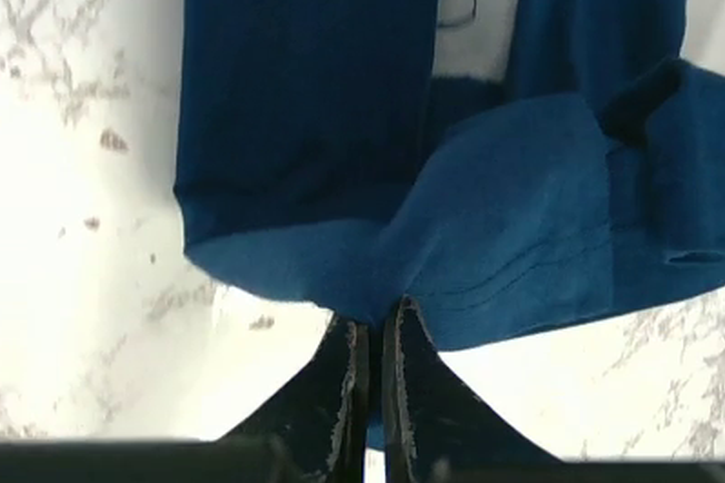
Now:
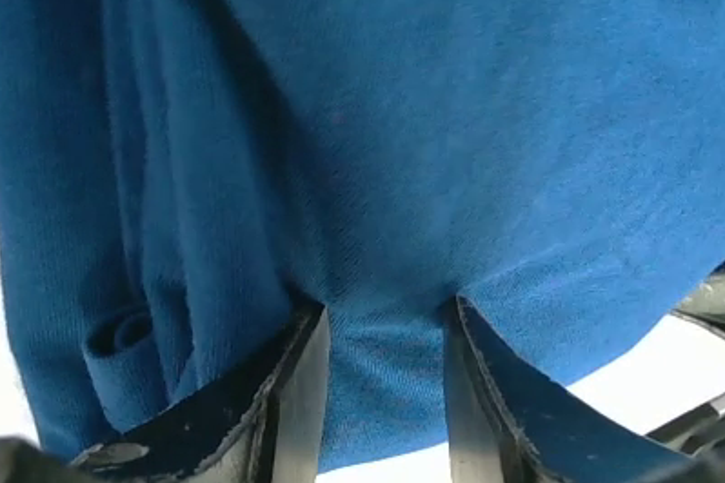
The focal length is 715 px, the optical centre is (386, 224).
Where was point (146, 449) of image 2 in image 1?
on the gripper
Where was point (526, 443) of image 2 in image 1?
on the gripper
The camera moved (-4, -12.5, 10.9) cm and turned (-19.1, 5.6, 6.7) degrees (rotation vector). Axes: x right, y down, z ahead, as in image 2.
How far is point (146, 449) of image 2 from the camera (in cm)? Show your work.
Same point in image 1: it moves with the camera, so can't triangulate
Depth by eye: about 7.3 cm
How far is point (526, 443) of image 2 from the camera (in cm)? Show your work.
Same point in image 1: it moves with the camera, so can't triangulate
Depth by eye: about 7.4 cm
